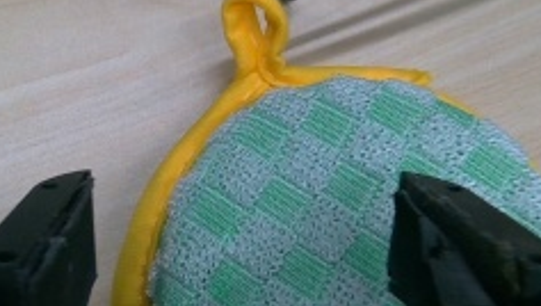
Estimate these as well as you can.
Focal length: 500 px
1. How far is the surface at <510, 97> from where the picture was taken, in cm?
16.6 centimeters
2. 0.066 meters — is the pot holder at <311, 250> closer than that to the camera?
Nope
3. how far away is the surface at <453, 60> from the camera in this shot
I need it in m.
0.166 meters
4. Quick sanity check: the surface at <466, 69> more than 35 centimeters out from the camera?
Nope
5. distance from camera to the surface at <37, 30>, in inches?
5.8 inches
